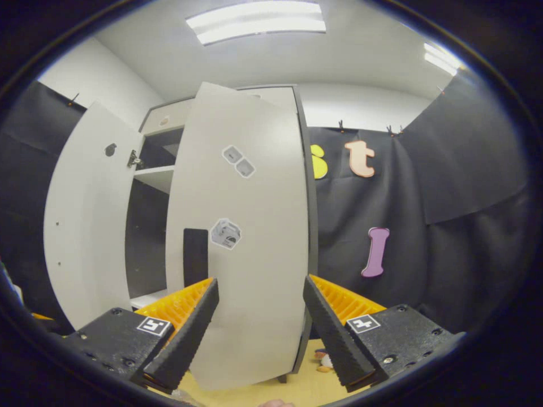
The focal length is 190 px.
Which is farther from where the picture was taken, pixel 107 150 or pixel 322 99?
pixel 322 99

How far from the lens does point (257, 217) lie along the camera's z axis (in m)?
0.323

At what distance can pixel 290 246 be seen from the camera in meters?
0.333

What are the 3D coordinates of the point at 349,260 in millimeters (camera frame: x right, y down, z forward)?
(403, 326, 823)

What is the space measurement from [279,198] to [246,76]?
1724mm

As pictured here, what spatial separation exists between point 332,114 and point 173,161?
107.8cm

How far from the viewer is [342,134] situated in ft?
3.392

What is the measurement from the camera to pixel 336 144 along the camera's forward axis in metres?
1.007

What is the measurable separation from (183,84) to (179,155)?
6.522ft

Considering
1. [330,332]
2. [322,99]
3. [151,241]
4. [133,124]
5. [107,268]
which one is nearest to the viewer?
[330,332]

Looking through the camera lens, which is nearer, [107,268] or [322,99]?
[107,268]

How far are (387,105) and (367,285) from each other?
1462 millimetres

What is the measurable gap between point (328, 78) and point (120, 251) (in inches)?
75.73

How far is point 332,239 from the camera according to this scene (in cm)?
85.9

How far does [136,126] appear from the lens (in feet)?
4.648

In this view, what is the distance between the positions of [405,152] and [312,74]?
1.104 metres

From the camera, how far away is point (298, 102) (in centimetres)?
45.5

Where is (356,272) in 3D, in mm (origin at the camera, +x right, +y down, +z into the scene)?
(450, 400, 803)

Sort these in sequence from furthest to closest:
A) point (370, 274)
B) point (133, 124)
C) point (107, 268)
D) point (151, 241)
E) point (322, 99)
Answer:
point (133, 124)
point (322, 99)
point (370, 274)
point (151, 241)
point (107, 268)

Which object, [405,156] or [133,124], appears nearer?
[405,156]

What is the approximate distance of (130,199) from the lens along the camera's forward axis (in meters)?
0.416

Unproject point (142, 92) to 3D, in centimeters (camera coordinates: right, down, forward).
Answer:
(-146.3, -152.5, 132.1)

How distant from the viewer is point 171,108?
45.7 cm
